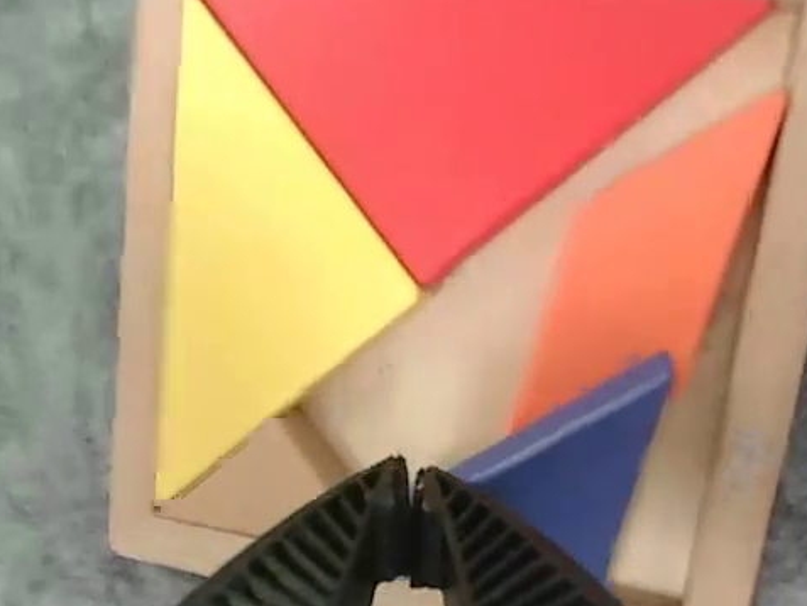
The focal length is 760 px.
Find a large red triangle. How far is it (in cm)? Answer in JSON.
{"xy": [471, 102], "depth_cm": 12.4}
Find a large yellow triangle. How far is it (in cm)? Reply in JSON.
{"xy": [258, 281], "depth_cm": 13.9}
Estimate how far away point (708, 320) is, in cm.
12.3
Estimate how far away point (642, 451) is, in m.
0.121
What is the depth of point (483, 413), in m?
0.140
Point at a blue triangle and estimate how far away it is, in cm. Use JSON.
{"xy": [579, 456], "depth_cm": 12.0}
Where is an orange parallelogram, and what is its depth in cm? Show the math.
Location: (657, 253)
Edge pixels: (568, 233), (718, 292)
Apparent size = √((718 − 568)² + (292 − 233)²) = 161 px
Physical size ≈ 2.6 cm
Distance = focal length × physical size / apparent size = 760 × 2.6 / 161 = 12.3 cm
